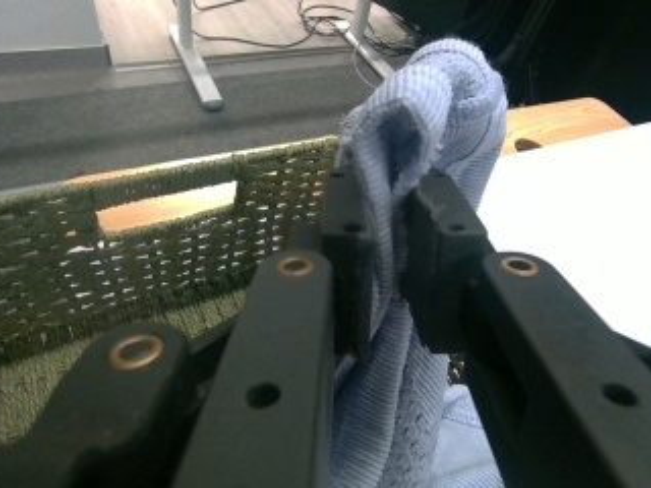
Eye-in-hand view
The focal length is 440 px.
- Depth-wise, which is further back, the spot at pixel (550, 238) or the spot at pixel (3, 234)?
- The spot at pixel (550, 238).
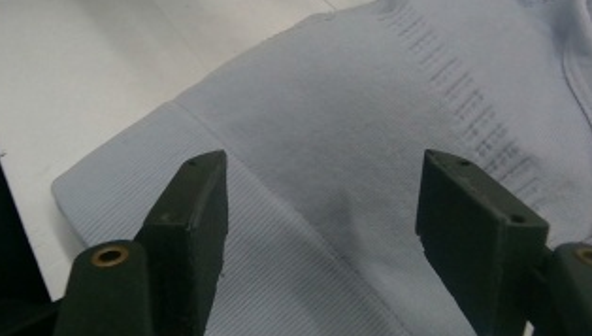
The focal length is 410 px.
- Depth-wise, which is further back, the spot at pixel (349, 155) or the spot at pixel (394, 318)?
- The spot at pixel (349, 155).
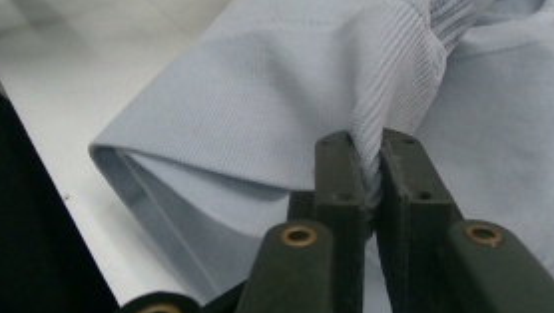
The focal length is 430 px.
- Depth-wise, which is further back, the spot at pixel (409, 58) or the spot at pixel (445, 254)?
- The spot at pixel (409, 58).
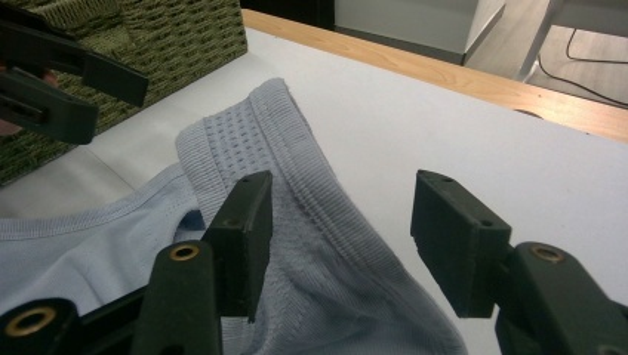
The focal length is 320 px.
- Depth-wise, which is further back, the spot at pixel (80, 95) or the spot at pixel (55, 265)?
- The spot at pixel (80, 95).
